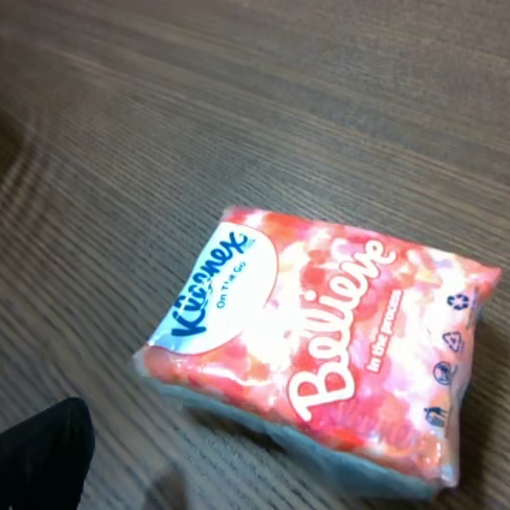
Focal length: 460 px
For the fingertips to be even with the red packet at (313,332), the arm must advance 10 millimeters.
